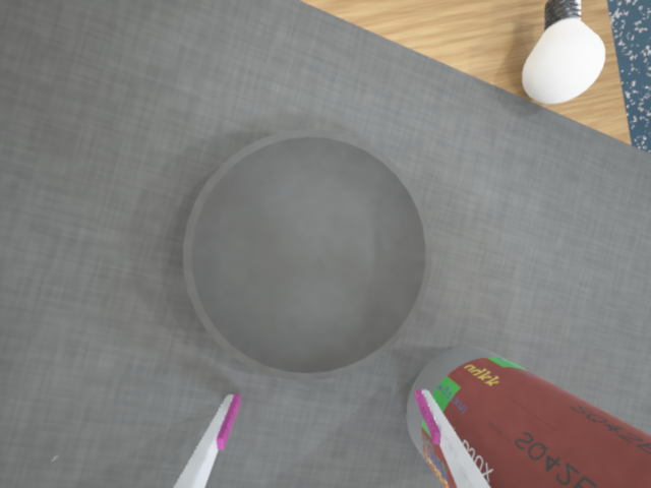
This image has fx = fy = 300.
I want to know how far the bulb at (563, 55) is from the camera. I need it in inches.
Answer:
~5.1 inches
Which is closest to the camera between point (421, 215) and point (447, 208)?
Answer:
point (421, 215)
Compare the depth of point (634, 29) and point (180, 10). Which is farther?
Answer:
point (634, 29)
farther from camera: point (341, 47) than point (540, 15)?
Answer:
no
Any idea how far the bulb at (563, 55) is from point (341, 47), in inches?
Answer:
~3.8 inches
